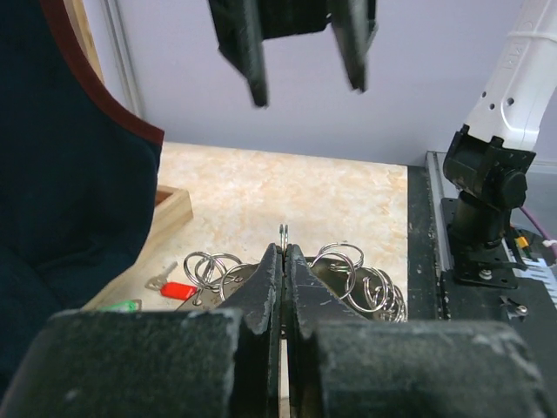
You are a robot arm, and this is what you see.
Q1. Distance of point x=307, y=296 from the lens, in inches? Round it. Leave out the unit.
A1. 3

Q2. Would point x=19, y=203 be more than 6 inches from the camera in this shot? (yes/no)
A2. yes

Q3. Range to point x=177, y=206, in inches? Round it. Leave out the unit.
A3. 20

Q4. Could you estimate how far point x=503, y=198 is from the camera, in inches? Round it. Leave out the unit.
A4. 15

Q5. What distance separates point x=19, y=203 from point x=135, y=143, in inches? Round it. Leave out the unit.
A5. 5

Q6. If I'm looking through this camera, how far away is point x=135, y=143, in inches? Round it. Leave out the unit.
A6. 13

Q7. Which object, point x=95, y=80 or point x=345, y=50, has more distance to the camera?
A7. point x=95, y=80

